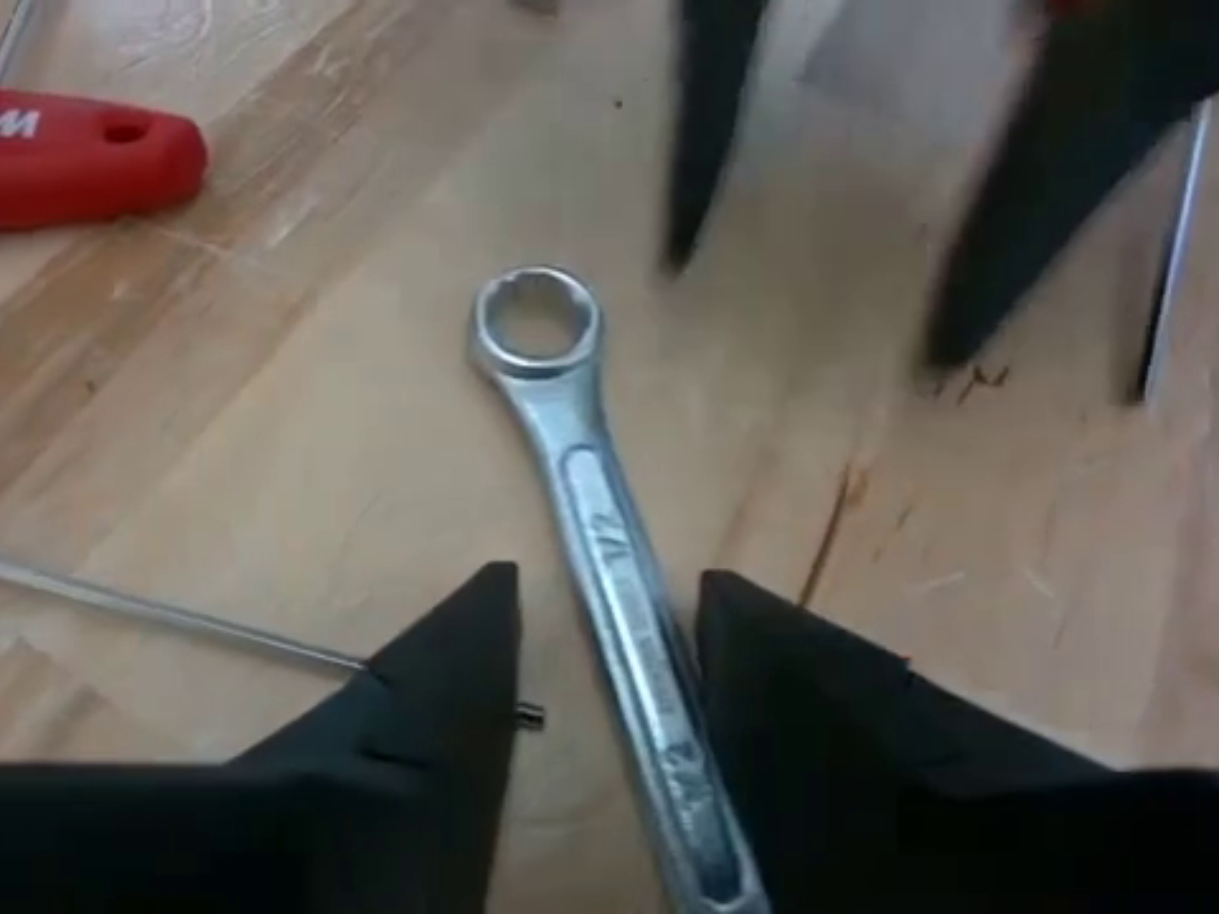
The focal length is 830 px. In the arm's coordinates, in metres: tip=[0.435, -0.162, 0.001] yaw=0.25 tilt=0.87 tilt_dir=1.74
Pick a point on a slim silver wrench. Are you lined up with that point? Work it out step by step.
Slim silver wrench: pixel (582, 496)
Going straight down, the gripper lands at: (601, 616)
Error right in the picture: about -0.003 m
Error up in the picture: about 0.017 m
Picture right, in the arm's axes = (cos(yaw), sin(yaw)) = (cos(0.25), sin(0.25)) = (0.969, 0.247)
Picture up, in the arm's axes = (-sin(yaw), cos(yaw)) = (-0.247, 0.969)
Move = error right * picture right + error up * picture up = -0.003 * (0.969, 0.247) + 0.017 * (-0.247, 0.969) = (-0.007, 0.016) m
New position = tip + move = (0.435, -0.162) + (-0.007, 0.016) = (0.428, -0.146) m
Distance to move = sqrt((-0.007)^2 + 0.016^2) = 0.017 m
Lined up (within 0.02 m)? 0.017 < 0.02, so yes
